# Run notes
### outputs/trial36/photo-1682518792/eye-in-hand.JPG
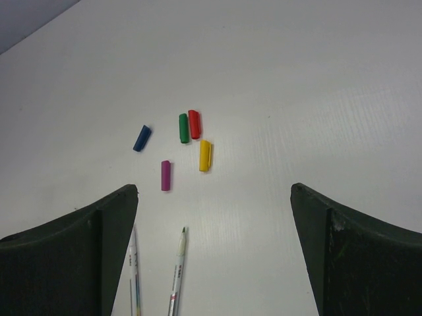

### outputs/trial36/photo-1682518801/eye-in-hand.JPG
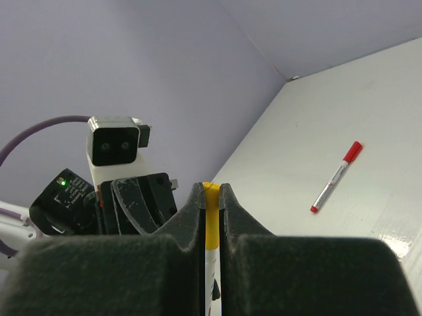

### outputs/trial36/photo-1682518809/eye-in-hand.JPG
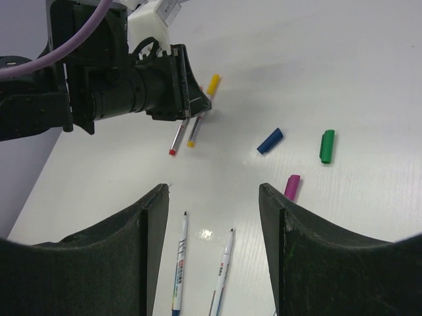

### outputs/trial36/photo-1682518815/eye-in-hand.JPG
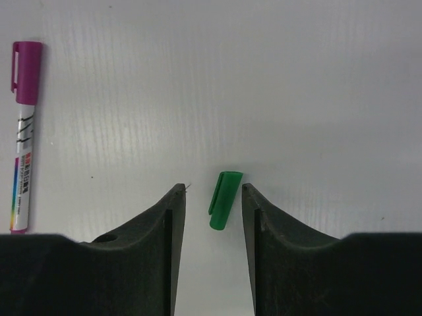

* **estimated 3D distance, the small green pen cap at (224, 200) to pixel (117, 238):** 10.4 centimetres
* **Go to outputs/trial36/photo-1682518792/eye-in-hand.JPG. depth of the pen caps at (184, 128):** 36.2 centimetres
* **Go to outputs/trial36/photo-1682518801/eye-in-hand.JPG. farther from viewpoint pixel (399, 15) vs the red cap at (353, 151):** pixel (399, 15)
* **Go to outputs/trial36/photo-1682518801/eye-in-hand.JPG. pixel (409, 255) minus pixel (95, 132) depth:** 4.8 centimetres
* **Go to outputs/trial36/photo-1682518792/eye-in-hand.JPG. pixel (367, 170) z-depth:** 25.4 centimetres
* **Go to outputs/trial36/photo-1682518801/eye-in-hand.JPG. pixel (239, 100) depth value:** 86.9 centimetres
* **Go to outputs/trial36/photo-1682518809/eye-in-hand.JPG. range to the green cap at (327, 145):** 30.8 centimetres
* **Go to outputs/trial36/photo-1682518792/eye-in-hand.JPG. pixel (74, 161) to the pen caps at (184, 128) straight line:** 24.8 centimetres
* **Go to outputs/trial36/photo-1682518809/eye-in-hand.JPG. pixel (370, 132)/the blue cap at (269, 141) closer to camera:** pixel (370, 132)
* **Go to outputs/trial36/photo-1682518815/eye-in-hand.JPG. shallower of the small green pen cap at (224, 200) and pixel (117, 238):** pixel (117, 238)
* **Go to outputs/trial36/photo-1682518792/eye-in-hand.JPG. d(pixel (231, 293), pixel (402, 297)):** 25.7 centimetres
